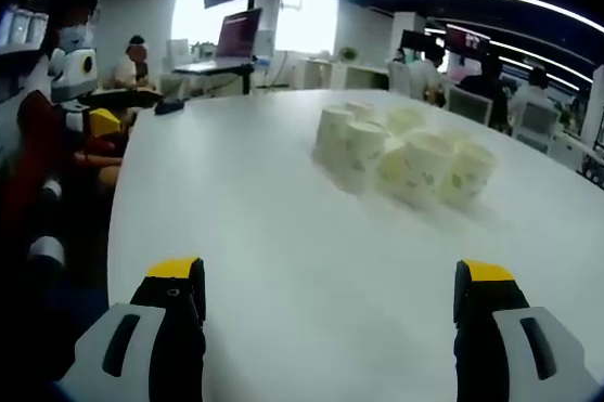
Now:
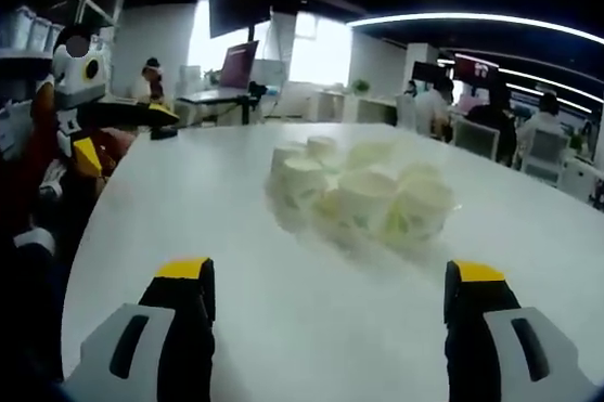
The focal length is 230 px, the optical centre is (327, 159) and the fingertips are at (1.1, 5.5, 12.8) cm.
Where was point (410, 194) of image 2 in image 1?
[467, 154]
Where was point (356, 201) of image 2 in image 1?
[425, 160]
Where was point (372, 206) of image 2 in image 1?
[437, 165]
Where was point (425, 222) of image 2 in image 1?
[476, 178]
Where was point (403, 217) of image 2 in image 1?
[459, 175]
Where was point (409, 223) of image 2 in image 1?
[463, 180]
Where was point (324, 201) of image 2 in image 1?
[383, 162]
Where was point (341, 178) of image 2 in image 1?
[399, 139]
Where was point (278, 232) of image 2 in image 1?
[333, 196]
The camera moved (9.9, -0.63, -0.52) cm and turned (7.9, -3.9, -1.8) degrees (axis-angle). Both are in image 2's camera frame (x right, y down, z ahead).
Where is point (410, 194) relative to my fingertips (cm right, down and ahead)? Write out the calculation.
In image 1: (467, 154)
Lens distortion: too large to triangulate
Estimated depth ~ 24.0 cm
Right of the camera ~ 9.2 cm
Down from the camera ~ 3.8 cm
Offset = (right, down, depth) - fingertips = (9.2, 3.8, 24.0) - (1.1, 5.5, 12.8) = (8.1, -1.7, 11.2) cm
Between the fingers? no
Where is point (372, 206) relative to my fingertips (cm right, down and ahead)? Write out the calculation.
In image 1: (437, 165)
Lens distortion: too large to triangulate
Estimated depth ~ 23.7 cm
Right of the camera ~ 4.8 cm
Down from the camera ~ 5.0 cm
Offset = (right, down, depth) - fingertips = (4.8, 5.0, 23.7) - (1.1, 5.5, 12.8) = (3.7, -0.5, 10.9) cm
Between the fingers? no
